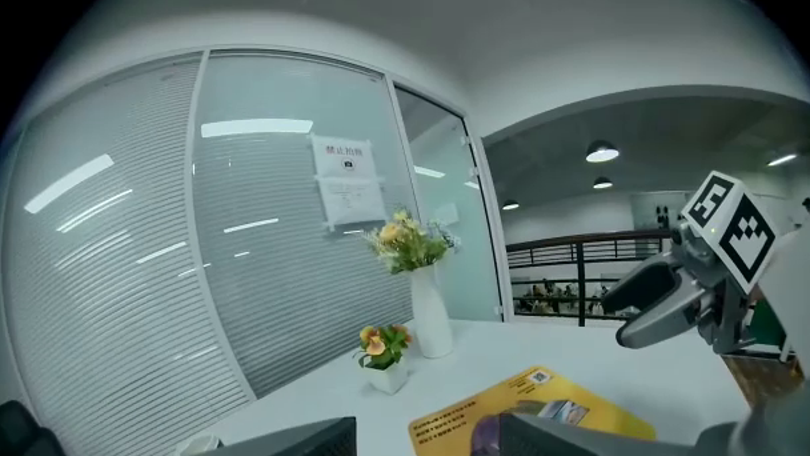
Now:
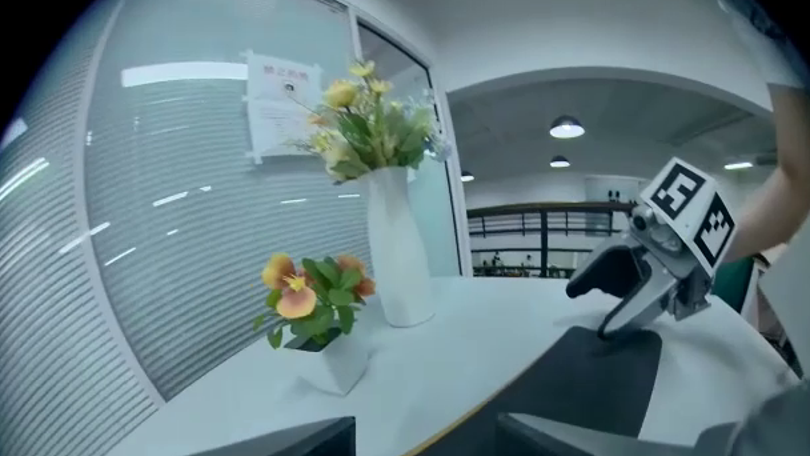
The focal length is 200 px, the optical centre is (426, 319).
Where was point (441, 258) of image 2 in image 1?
[484, 290]
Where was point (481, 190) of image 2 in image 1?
[529, 215]
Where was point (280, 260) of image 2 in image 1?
[368, 329]
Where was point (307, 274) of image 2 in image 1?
[380, 334]
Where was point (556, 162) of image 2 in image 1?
[598, 183]
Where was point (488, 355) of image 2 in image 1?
[473, 379]
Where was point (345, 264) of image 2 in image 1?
[398, 329]
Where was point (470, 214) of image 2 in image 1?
[513, 248]
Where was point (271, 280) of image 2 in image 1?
[364, 337]
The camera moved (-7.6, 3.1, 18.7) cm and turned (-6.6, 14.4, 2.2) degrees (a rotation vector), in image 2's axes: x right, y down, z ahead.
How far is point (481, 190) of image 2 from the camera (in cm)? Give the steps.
Match in image 1: (529, 215)
Lens distortion: too large to triangulate
Depth ≈ 457.1 cm
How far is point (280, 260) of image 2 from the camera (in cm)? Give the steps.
Match in image 1: (368, 329)
Lens distortion: too large to triangulate
Depth ≈ 14.1 cm
